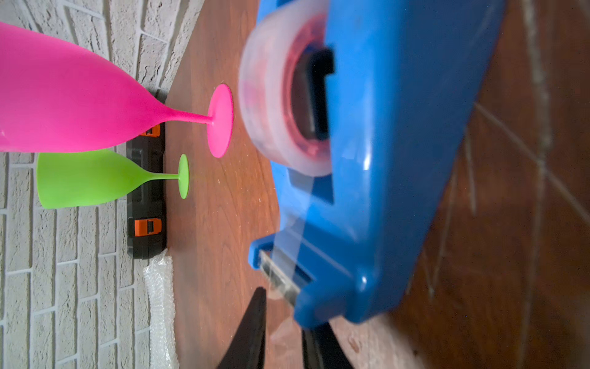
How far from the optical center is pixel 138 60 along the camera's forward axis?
1.380 ft

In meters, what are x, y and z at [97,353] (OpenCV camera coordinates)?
(-0.579, 0.497, 0.638)

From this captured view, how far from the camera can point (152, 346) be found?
0.68m

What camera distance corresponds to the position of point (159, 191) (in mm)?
517

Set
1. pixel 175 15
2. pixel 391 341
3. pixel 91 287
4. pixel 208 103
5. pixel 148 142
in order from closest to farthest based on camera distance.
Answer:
pixel 391 341 < pixel 208 103 < pixel 175 15 < pixel 148 142 < pixel 91 287

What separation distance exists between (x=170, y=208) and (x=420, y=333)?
0.51 m

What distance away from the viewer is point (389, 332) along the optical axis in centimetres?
8.1

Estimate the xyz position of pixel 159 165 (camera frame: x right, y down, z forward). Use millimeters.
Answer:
(-323, -37, 533)

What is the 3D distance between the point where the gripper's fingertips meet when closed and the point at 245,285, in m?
0.10

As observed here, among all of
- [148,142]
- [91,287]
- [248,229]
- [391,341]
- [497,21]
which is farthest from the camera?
[91,287]

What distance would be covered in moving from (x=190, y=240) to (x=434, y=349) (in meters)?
0.33

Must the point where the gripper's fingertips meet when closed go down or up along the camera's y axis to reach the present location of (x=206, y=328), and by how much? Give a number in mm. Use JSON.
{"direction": "down", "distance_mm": 129}

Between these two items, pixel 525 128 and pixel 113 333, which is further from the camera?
pixel 113 333

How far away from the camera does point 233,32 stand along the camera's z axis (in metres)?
0.19

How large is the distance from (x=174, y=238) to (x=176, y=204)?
7.1cm

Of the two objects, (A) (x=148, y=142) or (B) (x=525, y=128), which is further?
(A) (x=148, y=142)

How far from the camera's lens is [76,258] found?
2.051 feet

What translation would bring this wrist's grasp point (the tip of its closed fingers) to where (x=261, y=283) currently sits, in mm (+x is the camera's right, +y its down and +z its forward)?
(-19, 22, 62)

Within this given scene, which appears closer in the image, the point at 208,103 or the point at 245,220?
the point at 245,220

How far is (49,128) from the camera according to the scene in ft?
0.45

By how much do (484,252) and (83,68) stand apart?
23.4 centimetres

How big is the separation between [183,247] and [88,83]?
0.28 meters

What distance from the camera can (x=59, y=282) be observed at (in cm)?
60.2

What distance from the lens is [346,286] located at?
60 millimetres

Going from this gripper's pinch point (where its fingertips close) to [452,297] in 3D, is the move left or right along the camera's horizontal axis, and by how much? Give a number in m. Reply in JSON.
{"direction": "right", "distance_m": 0.052}

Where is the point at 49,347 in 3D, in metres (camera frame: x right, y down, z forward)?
(-0.665, 0.437, 0.582)

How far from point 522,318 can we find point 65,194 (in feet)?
1.29
